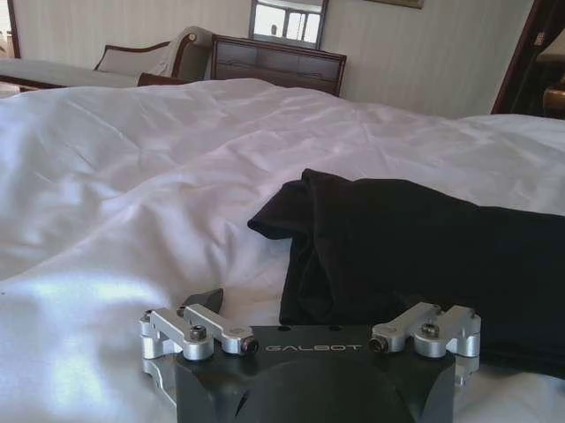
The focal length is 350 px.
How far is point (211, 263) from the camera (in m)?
0.214
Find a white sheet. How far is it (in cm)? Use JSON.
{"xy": [132, 189], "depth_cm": 28.8}
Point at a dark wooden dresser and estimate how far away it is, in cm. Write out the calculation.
Pixel: (283, 65)
Edges: (213, 56), (342, 74)
Size in pixels = √((342 - 213)² + (74 - 56)²) = 130 px
Real size ≈ 112.6 cm
Distance = focal length × real size / size in pixels = 350 × 112.6 / 130 = 303.2 cm
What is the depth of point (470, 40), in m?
3.218
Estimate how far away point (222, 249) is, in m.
0.229
